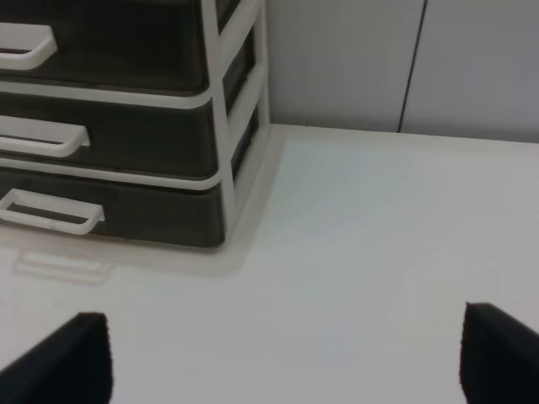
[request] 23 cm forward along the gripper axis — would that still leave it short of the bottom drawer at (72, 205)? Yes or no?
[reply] Yes
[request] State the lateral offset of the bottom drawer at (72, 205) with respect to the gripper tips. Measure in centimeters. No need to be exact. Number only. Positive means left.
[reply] 19
